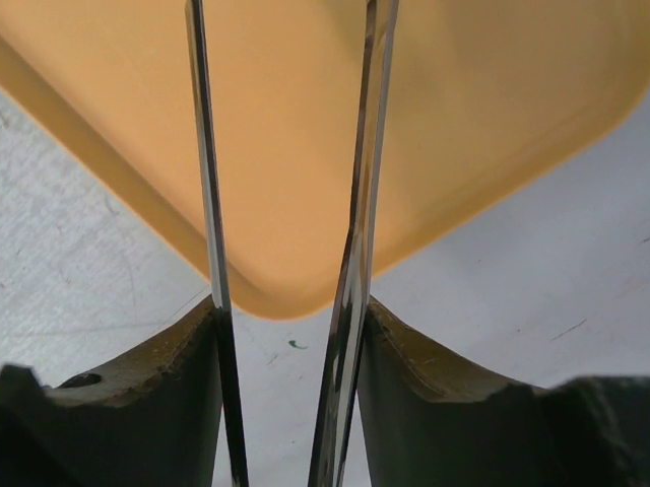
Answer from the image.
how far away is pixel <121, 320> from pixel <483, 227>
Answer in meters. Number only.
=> 0.205
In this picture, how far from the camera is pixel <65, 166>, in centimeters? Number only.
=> 18.5
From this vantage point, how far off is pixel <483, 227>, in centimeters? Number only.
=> 24.2
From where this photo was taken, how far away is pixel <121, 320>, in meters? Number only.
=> 0.234
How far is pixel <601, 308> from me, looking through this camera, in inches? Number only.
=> 11.5
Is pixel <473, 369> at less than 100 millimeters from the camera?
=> Yes
